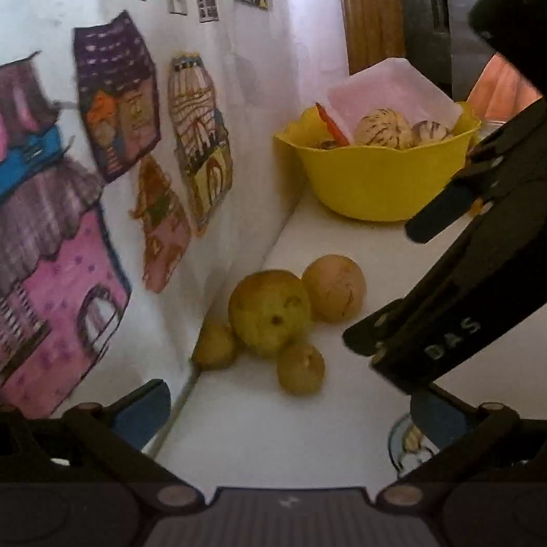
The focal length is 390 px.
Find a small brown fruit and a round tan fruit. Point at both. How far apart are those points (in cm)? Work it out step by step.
Small brown fruit: at (300, 362), depth ≈ 20.6 cm
Round tan fruit: at (271, 303), depth ≈ 21.7 cm
Gap across the image ≈ 3.5 cm
Depth gap = 21.7 - 20.6 = 1.1 cm
Total distance = √(gap across the image² + depth gap²) = √(3.5² + 1.1²) = 3.7 cm
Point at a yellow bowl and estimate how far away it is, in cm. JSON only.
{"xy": [360, 181], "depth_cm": 33.9}
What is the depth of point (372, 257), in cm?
33.9
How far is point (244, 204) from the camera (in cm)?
29.2
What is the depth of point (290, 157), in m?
0.422
